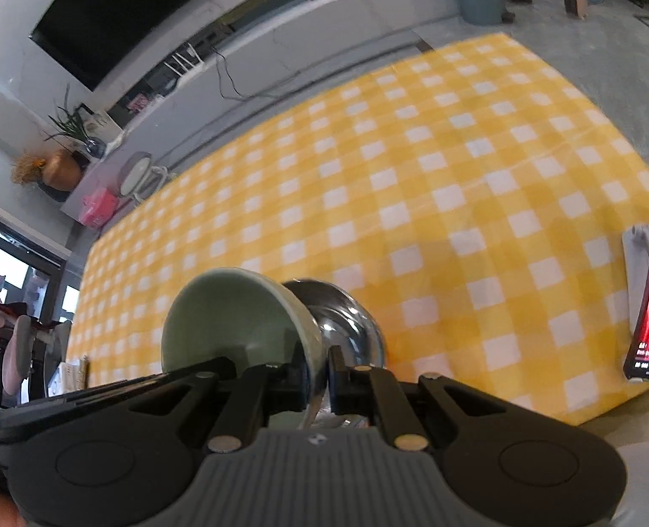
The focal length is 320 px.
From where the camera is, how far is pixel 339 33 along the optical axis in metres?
1.274

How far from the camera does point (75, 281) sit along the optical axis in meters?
2.040

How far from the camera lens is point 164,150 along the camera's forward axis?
1719mm

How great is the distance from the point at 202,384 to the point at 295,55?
1685 millimetres

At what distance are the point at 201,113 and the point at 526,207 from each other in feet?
5.780

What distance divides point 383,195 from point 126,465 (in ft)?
1.148

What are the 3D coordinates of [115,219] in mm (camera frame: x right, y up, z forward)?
(-1391, 309, 1778)

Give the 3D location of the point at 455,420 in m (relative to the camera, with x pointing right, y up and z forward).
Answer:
(0.030, -0.036, 0.062)

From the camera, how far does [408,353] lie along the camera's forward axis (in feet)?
0.880

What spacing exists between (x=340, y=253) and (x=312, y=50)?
1.468m

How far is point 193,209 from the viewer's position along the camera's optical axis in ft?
1.747

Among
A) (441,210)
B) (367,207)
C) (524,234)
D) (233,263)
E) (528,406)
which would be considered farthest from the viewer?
(233,263)

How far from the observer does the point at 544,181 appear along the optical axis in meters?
0.270

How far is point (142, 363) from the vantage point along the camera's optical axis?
0.423m

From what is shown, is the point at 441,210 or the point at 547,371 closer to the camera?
the point at 547,371

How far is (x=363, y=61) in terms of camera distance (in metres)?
1.254

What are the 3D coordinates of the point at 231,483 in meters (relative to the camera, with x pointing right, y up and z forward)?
(-0.016, -0.038, 0.043)

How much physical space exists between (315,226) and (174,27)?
1.760 m

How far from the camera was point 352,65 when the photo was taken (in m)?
1.277

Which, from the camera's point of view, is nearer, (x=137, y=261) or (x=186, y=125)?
(x=137, y=261)

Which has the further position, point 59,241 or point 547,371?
point 59,241

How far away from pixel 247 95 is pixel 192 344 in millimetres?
1712

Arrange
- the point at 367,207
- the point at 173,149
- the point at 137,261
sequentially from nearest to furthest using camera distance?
the point at 367,207
the point at 137,261
the point at 173,149
